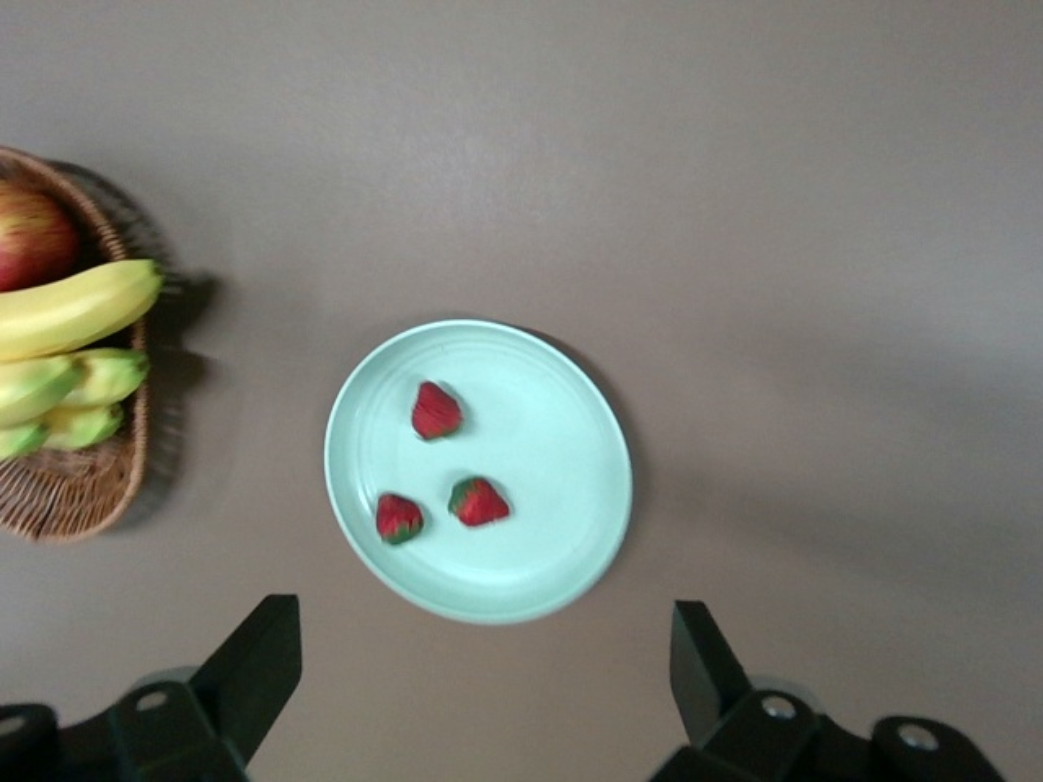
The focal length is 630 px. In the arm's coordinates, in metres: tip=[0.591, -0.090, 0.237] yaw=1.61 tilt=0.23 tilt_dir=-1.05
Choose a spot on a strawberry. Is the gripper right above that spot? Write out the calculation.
Strawberry: at (476, 504)
Going straight down, the gripper lands at: (585, 426)
Error right in the picture: about -0.067 m
Error up in the picture: about -0.048 m
Picture right, in the arm's axes = (cos(yaw), sin(yaw)) = (cos(1.61), sin(1.61)) = (-0.039, 0.999)
Picture up, in the arm's axes = (-sin(yaw), cos(yaw)) = (-0.999, -0.039)
Move = error right * picture right + error up * picture up = -0.067 * (-0.039, 0.999) + (-0.048) * (-0.999, -0.039) = (0.051, -0.065) m
Target = tip + move = (0.591, -0.090) + (0.051, -0.065) = (0.642, -0.155) m
Length of the move = sqrt(0.051^2 + (-0.065)^2) = 0.083 m
Lined up (within 0.02 m)? 0.083 >= 0.02, so no
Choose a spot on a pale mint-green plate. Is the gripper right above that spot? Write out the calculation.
Pale mint-green plate: at (541, 435)
Going straight down, the gripper lands at: (585, 426)
Error right in the picture: about -0.028 m
Error up in the picture: about -0.008 m
Picture right, in the arm's axes = (cos(yaw), sin(yaw)) = (cos(1.61), sin(1.61)) = (-0.039, 0.999)
Picture up, in the arm's axes = (-sin(yaw), cos(yaw)) = (-0.999, -0.039)
Move = error right * picture right + error up * picture up = -0.028 * (-0.039, 0.999) + (-0.008) * (-0.999, -0.039) = (0.009, -0.028) m
Target = tip + move = (0.591, -0.090) + (0.009, -0.028) = (0.600, -0.118) m
Length of the move = sqrt(0.009^2 + (-0.028)^2) = 0.029 m
Lined up (within 0.02 m)? 0.029 >= 0.02, so no
